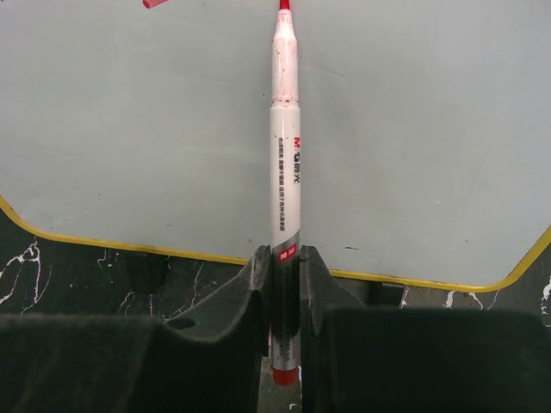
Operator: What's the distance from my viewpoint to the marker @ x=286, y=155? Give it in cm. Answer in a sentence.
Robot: That's 12.1 cm.
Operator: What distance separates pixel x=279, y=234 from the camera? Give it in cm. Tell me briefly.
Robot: Somewhere near 12.6 cm.
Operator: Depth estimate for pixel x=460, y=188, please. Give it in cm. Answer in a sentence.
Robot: The depth is 15.7 cm.
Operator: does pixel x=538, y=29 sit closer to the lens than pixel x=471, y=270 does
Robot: yes
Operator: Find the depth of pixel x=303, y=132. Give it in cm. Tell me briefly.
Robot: Maybe 15.1 cm.
